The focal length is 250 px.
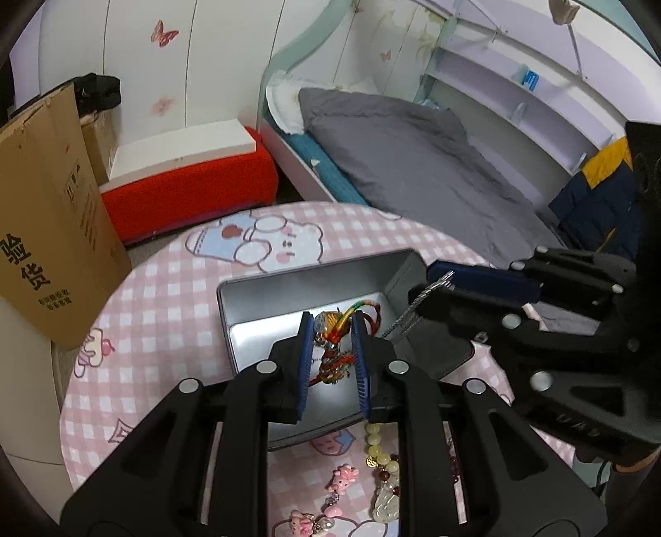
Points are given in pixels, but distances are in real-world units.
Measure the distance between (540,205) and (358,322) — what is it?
1.576 m

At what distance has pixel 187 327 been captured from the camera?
16.9 centimetres

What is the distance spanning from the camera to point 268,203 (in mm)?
1181

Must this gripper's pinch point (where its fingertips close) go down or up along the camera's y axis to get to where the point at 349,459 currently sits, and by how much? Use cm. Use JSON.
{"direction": "down", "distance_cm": 10.9}

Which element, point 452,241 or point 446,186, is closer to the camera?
point 452,241

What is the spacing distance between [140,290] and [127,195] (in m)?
0.822

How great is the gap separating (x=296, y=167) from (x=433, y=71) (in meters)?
1.334

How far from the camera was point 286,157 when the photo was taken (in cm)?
99.5

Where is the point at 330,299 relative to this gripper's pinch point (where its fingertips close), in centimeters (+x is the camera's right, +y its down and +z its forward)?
(-0.1, 0.2, 7.4)

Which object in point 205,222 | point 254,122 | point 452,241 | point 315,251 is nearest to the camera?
point 315,251

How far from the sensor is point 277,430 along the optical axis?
0.458ft

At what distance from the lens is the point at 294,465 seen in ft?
0.414

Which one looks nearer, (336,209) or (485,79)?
(336,209)

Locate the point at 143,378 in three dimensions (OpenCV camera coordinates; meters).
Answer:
(-0.139, 0.091, 0.132)

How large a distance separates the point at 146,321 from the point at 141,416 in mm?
78

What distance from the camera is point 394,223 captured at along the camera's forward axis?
1.011ft

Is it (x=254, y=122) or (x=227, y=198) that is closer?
(x=227, y=198)

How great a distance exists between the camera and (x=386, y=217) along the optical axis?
1.017 ft

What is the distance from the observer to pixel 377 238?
0.921 feet

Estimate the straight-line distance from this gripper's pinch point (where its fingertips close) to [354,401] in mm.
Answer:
82

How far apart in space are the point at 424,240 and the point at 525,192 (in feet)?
4.549

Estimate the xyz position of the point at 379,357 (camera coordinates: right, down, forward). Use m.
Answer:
(0.017, 0.037, 0.086)

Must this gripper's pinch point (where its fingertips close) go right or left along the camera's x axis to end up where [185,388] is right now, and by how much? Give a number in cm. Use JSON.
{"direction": "left", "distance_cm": 4.6}

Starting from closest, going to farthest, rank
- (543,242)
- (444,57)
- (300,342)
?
(300,342) < (543,242) < (444,57)

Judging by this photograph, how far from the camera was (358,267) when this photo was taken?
0.174 metres

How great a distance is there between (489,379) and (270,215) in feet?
0.922

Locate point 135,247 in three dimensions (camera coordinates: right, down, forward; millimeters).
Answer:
(-888, -33, 905)
